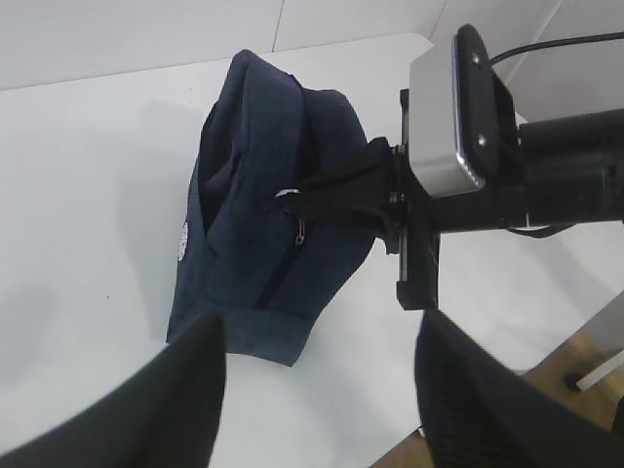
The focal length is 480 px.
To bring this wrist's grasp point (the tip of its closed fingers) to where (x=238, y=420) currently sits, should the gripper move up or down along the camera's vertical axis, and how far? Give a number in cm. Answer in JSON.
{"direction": "down", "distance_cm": 14.4}

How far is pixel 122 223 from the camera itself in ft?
1.690

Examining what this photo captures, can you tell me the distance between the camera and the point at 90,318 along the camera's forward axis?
0.443 meters

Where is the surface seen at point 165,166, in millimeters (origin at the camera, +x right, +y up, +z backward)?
(-178, 63, -581)

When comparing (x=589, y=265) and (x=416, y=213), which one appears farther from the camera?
(x=589, y=265)

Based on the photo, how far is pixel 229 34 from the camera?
722 millimetres

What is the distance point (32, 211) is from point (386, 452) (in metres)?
0.420

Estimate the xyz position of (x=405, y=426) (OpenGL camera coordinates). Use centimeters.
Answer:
(8.7, -19.6, -45.5)

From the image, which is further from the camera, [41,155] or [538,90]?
[538,90]

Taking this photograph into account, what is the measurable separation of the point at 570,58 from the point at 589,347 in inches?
36.05

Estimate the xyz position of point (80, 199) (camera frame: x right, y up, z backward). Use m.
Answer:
(-0.250, 0.020, -0.521)

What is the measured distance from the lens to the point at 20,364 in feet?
1.325

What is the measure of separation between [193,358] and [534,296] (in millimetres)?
594

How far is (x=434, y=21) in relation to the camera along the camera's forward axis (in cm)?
100.7

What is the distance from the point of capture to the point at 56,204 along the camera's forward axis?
0.509 metres

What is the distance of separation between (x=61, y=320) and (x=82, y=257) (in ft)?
0.223

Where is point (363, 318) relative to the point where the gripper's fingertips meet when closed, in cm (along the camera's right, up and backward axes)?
(5.3, -7.6, -39.8)

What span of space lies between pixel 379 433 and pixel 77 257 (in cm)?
33.6

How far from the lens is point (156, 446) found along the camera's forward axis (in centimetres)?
7.2

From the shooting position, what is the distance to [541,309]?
59.0 cm

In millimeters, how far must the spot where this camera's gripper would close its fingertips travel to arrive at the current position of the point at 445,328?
31

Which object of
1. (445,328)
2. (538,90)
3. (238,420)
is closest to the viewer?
(445,328)

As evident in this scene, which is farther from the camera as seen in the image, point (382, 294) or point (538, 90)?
point (538, 90)

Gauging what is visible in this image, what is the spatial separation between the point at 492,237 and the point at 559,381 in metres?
0.996

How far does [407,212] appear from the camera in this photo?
0.814 ft

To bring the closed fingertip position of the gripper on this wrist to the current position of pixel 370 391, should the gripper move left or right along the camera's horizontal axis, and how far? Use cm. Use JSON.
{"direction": "right", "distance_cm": 5.5}

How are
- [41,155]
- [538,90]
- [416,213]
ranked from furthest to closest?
[538,90] > [41,155] > [416,213]
